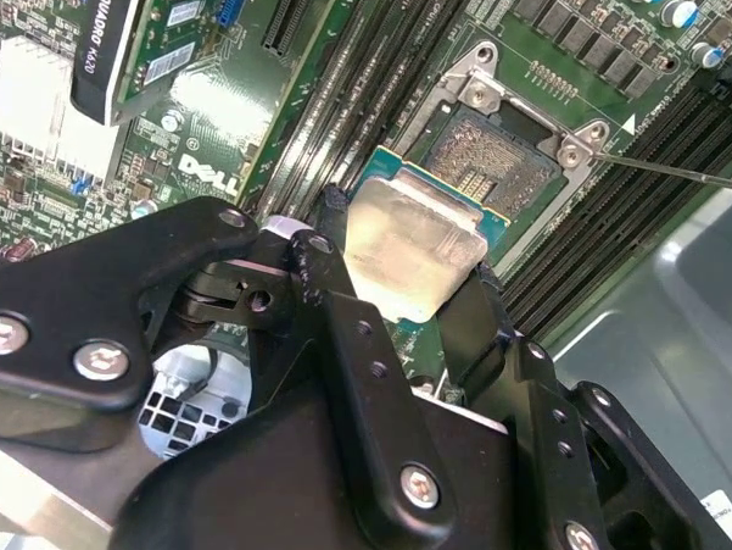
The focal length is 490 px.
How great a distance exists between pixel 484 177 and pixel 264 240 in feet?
0.38

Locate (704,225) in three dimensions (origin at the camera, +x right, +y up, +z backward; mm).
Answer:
(148, 22, -207)

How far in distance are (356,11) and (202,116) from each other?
0.236 ft

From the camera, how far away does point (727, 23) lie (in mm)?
166

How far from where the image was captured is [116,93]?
12.1 cm

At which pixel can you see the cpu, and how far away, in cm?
(411, 232), 14.0 cm

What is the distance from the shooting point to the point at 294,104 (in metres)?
0.17

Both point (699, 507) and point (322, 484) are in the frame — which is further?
point (699, 507)

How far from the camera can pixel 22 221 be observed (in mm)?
222

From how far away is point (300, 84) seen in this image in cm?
16.1

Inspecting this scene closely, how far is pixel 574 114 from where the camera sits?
7.34 inches

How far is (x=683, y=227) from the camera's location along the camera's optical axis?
212 millimetres

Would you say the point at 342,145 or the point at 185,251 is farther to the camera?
the point at 342,145

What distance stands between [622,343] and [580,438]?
0.487 ft

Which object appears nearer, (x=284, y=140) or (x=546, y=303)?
(x=284, y=140)

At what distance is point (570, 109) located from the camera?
7.29 inches

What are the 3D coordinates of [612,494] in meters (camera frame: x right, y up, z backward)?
(0.050, -0.044, -0.096)

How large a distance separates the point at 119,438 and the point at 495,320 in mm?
94
